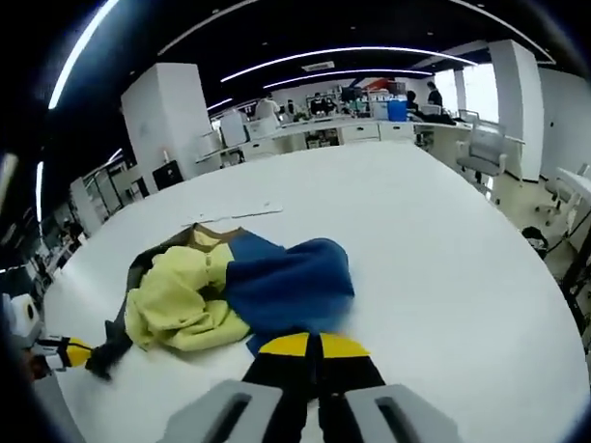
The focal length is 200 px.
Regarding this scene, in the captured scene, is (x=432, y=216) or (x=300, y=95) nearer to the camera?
(x=432, y=216)

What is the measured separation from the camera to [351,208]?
356 mm

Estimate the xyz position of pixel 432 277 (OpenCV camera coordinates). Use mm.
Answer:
(157, 62, 190)

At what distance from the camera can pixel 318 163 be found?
2.100ft

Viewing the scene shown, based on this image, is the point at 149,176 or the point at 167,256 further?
the point at 149,176

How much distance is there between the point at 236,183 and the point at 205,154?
222.2 centimetres

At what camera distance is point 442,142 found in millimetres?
2294

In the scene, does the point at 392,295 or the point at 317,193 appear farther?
the point at 317,193

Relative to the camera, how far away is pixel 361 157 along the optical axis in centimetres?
61.1

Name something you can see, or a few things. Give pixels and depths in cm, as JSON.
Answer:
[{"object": "bench", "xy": [237, 215], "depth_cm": 44.2}]

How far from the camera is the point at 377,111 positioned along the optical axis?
2124 millimetres

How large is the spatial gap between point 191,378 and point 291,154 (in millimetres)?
833

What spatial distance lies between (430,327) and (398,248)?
0.402ft

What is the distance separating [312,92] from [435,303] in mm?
6170

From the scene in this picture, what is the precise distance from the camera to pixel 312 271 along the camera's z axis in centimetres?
19.0

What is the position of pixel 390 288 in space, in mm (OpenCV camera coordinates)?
(104, 72, 197)

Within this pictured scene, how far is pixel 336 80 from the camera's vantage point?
471.7 centimetres

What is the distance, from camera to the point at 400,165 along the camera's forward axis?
49.9 cm
